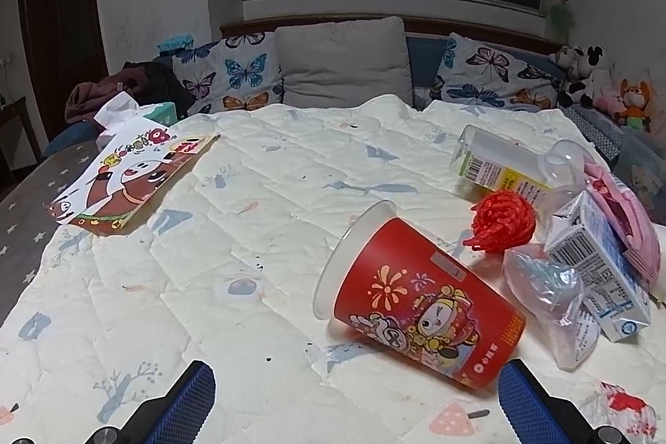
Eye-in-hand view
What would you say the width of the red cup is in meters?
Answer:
0.065
